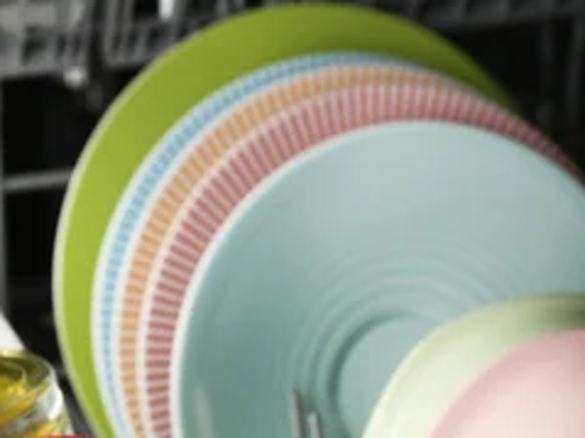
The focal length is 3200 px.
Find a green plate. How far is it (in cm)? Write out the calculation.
Pixel: (175, 101)
Edge pixels: (52, 287), (365, 8)
Size in the image = sqrt((365 - 52)**2 + (287 - 8)**2) = 419 px
Real size ~ 16.1 cm
Depth = focal length * real size / size in the image = 3200 * 16.1 / 419 = 123.0 cm
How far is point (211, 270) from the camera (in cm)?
112.1
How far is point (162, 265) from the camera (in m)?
1.16
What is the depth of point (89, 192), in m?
1.23
